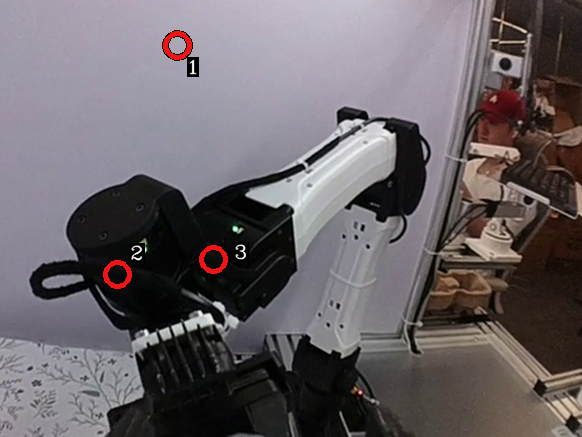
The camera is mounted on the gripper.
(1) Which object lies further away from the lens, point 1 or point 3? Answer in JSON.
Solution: {"estimate": "point 1"}
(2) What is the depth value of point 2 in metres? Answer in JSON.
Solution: {"estimate_m": 0.219}
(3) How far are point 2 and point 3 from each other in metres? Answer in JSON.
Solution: {"estimate_m": 0.075}
